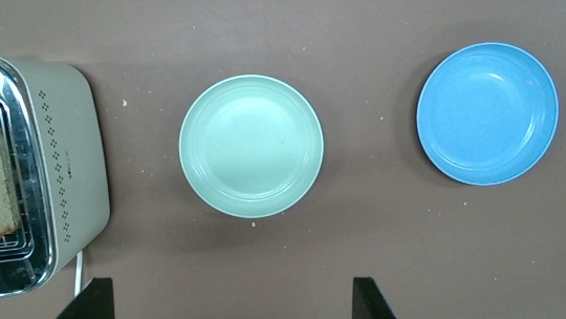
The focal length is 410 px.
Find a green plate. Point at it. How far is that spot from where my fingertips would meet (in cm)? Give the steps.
Where the fingertips would meet: pixel (234, 286), depth ≈ 16.4 cm
Green plate: pixel (251, 133), depth ≈ 57.6 cm
Forward = object depth - fingertip depth = 57.6 - 16.4 = 41.2 cm
Right of the fingertips ≈ -0.3 cm
Down from the fingertips ≈ -6.1 cm
Straight-line distance = √(forward² + right² + down²) = √(41.2² + (-0.3)² + (-6.1)²) = 41.7 cm
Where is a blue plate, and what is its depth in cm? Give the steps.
Location: (488, 107)
Edge pixels: (487, 43), (487, 185)
Apparent size = 185 - 43 = 142 px
True size ≈ 19.8 cm
Depth = focal length · true size / apparent size = 410 · 19.8 / 142 = 57.2 cm
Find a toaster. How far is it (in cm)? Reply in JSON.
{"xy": [39, 101], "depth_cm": 42.1}
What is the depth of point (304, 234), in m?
0.600
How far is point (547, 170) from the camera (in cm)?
58.9
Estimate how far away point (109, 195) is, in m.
0.591
